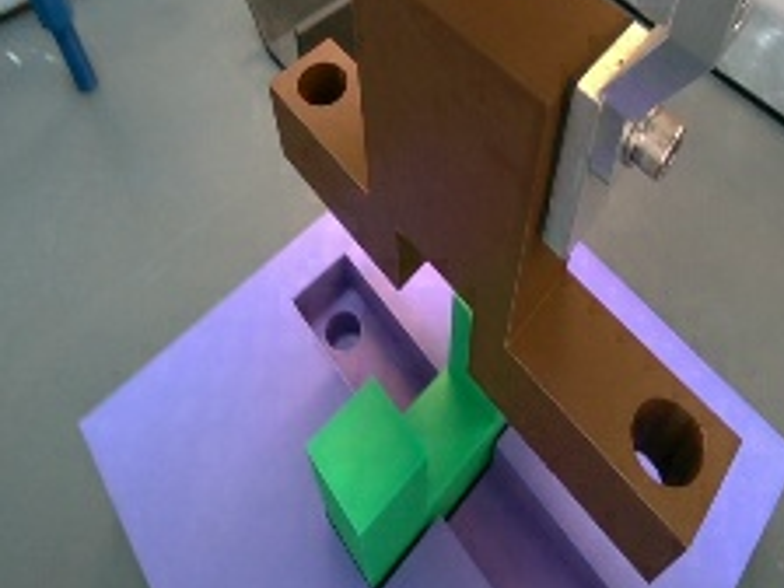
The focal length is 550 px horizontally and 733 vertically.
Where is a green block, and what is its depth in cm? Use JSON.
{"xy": [369, 463], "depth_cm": 18.2}
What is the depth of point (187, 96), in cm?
42.2
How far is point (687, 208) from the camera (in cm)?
38.1
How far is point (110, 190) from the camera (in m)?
0.38
